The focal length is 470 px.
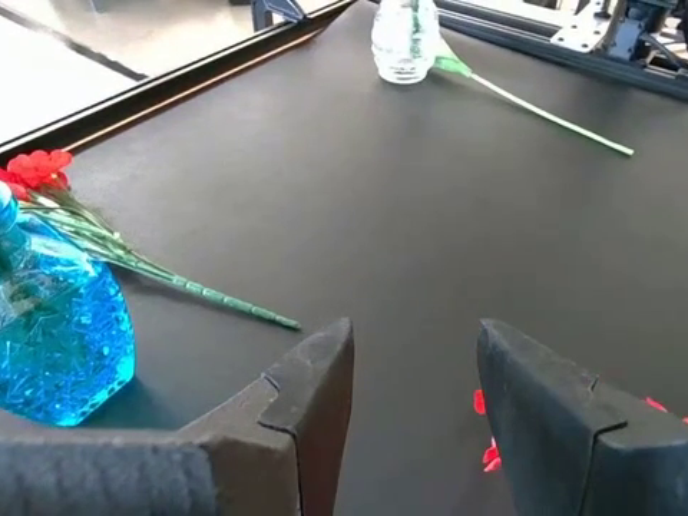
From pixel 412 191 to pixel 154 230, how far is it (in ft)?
0.683

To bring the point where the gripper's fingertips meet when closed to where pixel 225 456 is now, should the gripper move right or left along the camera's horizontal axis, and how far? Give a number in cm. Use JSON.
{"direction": "left", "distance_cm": 2.8}

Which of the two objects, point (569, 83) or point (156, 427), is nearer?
point (156, 427)

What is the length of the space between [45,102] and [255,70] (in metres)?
2.228

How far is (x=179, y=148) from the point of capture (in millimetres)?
447

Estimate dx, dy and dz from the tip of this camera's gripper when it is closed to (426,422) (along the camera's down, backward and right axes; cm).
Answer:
(7.1, -14.6, 2.8)

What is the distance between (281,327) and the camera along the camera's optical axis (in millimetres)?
302

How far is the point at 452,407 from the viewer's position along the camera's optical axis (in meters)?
0.259

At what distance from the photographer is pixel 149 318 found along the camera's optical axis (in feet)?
1.019

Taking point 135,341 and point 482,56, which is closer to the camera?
point 135,341

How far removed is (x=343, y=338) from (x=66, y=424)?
23.2 centimetres

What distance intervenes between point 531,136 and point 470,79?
0.129m

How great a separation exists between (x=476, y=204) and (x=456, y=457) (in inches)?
8.30

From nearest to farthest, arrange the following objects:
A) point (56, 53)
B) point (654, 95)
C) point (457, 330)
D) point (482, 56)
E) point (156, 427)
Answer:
point (156, 427) < point (457, 330) < point (654, 95) < point (482, 56) < point (56, 53)

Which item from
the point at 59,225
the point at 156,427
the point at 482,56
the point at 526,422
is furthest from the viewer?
the point at 482,56

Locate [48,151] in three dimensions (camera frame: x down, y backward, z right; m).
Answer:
(-0.098, -0.443, -0.270)

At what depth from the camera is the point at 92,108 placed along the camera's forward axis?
18.69 inches

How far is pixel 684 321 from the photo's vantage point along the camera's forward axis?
290 mm

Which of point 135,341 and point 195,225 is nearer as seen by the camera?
point 135,341

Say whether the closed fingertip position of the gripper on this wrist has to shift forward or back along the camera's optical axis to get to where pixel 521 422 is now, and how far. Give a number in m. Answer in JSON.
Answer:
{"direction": "back", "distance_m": 0.030}

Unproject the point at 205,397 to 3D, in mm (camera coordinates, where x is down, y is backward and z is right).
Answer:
(80, -270, -78)

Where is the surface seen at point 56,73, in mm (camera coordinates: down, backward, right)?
(-946, -2489, -1470)

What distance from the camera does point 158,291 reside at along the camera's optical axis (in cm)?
32.6

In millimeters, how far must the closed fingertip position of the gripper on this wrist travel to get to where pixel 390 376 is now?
173

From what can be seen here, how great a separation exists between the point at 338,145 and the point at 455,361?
0.247 m

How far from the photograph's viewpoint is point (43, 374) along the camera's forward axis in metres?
0.219

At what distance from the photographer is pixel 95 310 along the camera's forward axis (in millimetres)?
226
